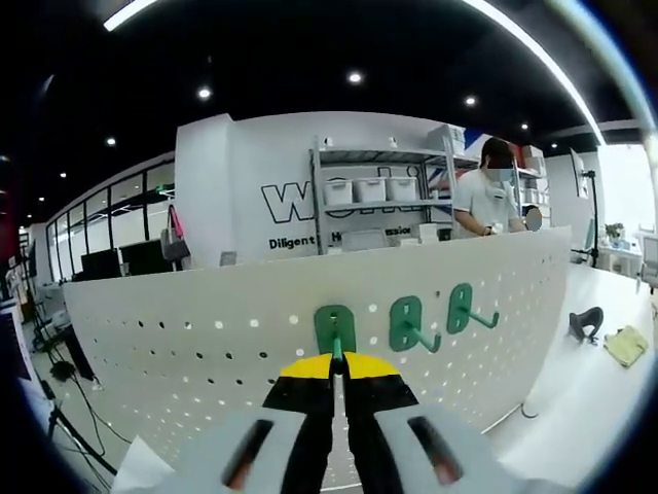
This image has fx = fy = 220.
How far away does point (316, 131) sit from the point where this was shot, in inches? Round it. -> Its depth is about 94 inches.
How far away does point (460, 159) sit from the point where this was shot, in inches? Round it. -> Its depth is about 85 inches.
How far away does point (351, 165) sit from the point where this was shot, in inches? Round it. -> Its depth is about 98 inches.
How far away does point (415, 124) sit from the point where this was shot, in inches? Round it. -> Its depth is about 102 inches.
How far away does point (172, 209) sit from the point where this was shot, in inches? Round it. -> Its depth is about 73 inches.
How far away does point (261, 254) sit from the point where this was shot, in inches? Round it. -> Its depth is about 97 inches.
